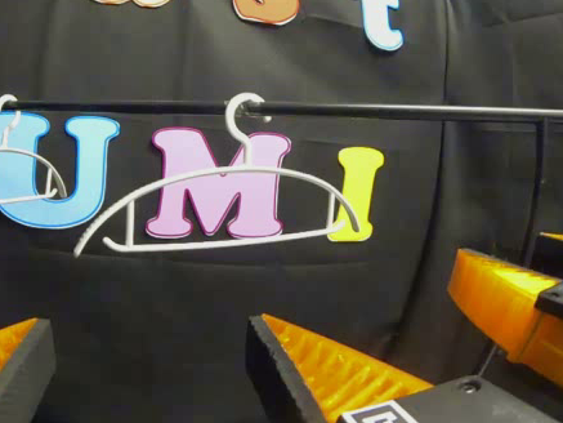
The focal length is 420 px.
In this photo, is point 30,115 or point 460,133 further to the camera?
point 460,133

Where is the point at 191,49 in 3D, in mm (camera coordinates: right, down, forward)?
(-197, -424, 870)

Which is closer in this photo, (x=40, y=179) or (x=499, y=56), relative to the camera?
(x=40, y=179)

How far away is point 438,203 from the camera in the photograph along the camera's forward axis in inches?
44.55

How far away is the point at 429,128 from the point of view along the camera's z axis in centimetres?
107.5

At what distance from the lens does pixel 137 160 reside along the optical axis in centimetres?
85.3

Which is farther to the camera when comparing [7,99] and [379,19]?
[379,19]

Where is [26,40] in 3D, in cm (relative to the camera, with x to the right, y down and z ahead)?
(-57.2, -43.8, 73.1)

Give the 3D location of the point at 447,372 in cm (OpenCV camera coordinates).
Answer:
(51.2, 53.2, 104.0)

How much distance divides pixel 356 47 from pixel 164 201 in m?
0.63

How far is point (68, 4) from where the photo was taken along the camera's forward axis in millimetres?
750

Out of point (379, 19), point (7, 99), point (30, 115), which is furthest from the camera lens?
point (379, 19)

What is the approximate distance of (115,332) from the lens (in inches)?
35.78

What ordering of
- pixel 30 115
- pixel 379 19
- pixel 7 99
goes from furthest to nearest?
1. pixel 379 19
2. pixel 30 115
3. pixel 7 99

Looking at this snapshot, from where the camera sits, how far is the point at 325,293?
1075 mm

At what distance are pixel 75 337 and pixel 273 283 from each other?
50.6cm

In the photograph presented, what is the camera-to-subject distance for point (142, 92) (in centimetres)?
85.0

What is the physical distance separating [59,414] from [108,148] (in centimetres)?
87.2

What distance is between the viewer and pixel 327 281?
1068 millimetres

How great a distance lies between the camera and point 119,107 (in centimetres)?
44.5

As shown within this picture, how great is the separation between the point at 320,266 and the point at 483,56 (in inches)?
30.16

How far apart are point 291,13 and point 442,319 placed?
102.7 cm

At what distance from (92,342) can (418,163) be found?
0.98m
